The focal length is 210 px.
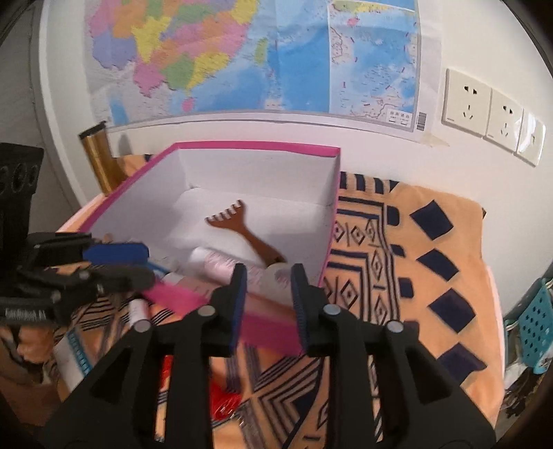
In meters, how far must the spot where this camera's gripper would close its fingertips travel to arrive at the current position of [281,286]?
0.083

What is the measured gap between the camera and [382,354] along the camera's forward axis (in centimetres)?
5.6

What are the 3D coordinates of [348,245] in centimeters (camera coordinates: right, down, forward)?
(11.5, 4.1, 28.5)

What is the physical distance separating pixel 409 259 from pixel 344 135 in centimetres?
21.0

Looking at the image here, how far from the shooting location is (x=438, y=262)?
9.09 inches

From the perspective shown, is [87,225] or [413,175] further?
[413,175]

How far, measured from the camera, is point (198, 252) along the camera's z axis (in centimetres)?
25.2

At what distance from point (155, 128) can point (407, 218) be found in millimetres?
569

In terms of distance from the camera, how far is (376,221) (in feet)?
1.001

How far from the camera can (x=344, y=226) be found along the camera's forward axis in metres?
0.311

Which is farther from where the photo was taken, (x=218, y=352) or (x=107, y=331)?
(x=107, y=331)

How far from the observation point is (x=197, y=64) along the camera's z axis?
0.304 metres

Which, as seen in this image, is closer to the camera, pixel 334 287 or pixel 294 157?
pixel 334 287

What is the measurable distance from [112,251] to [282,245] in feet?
0.697

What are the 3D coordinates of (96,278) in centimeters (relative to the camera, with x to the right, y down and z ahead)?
(-10.5, 3.8, 9.4)

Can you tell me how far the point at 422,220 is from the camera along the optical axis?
0.882ft

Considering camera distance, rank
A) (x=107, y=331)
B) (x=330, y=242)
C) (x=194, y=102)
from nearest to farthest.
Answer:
(x=330, y=242)
(x=107, y=331)
(x=194, y=102)

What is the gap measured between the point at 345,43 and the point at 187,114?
32.8cm

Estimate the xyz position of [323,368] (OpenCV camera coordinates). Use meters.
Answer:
(0.055, 0.149, 0.165)

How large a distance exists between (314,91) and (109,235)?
14.65 inches

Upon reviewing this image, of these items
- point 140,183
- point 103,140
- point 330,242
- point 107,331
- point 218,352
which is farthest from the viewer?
point 103,140

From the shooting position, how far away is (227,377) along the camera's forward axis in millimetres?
165

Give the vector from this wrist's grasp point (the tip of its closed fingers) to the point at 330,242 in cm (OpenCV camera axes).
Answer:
(4.7, -1.6, 3.1)

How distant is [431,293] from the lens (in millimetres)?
199

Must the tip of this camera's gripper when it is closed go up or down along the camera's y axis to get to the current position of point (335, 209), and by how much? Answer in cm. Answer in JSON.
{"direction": "up", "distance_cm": 4.3}

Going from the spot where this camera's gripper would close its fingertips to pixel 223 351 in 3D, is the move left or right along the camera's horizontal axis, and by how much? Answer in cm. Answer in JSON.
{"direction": "left", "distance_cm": 1.7}

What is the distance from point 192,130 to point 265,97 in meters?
0.184
